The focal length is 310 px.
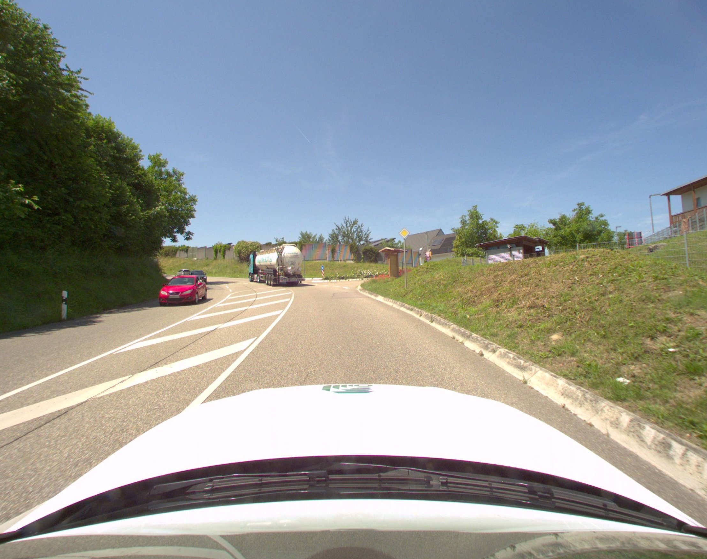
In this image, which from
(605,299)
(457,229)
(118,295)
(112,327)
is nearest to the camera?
(605,299)

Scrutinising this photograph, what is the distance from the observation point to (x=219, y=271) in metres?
66.7

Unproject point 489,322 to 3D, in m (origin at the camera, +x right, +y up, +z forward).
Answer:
(2.78, -0.87, 6.55)

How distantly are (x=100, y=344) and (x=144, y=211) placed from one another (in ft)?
73.8

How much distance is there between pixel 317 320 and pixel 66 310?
31.0ft

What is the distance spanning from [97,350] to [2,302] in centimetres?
728

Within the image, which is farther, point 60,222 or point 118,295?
point 118,295

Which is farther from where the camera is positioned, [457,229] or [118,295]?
[457,229]

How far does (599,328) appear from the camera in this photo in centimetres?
449

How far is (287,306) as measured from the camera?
42.3 feet

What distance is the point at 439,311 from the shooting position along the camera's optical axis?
8.93 metres

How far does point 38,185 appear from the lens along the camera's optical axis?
544 inches

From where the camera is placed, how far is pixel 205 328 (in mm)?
8438

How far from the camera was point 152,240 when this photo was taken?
1137 inches

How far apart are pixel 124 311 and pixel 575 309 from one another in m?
15.9

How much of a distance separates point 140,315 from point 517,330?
12.6 metres

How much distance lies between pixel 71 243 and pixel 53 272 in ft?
15.0

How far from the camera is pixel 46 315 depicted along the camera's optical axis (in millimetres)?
10369

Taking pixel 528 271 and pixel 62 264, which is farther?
pixel 62 264

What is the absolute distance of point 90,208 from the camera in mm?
15516

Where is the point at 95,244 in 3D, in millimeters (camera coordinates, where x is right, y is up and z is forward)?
(-14834, 2015, 17228)

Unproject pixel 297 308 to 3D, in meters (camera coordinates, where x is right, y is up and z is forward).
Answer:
(-2.21, -1.10, 12.08)

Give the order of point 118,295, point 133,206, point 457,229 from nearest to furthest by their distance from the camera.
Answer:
point 118,295
point 133,206
point 457,229
